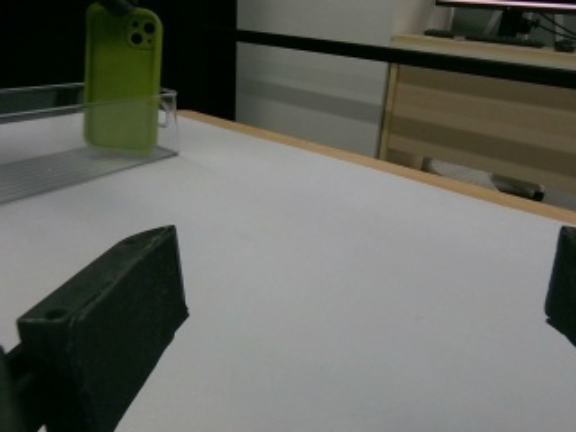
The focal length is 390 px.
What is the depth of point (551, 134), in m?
1.269
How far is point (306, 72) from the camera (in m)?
1.628
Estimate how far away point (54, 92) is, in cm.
41.9
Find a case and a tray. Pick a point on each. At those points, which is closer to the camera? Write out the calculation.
Case: at (121, 76), depth ≈ 43.7 cm
Tray: at (29, 170), depth ≈ 34.0 cm
Comparison: 34.0 < 43.7
Closer: tray
